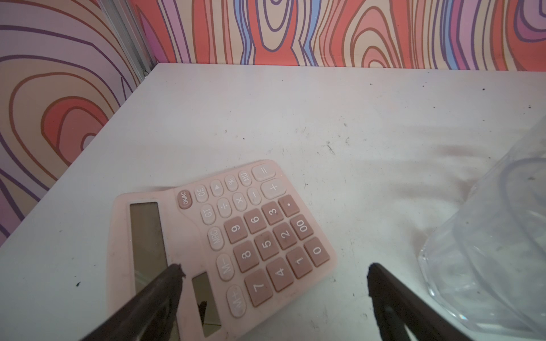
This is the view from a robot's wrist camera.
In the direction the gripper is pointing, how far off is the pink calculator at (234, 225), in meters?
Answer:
0.058
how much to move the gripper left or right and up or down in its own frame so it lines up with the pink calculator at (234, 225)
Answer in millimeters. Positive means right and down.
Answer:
[-31, 21]
